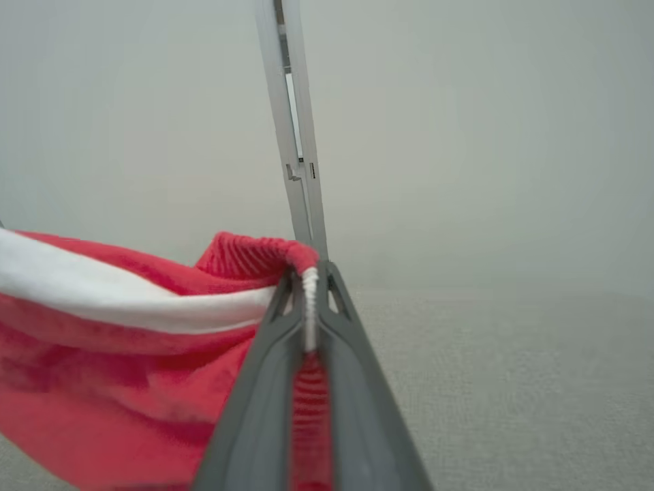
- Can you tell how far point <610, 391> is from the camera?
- 31.6 centimeters.
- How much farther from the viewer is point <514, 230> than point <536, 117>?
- 9.7 centimeters.
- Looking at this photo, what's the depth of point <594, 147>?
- 61.3 centimeters.
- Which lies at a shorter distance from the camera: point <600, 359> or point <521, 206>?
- Point <600, 359>.
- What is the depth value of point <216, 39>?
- 62.4 centimeters.
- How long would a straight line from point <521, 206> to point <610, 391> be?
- 43.6 centimeters.
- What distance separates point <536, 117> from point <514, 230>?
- 21.7 centimeters.
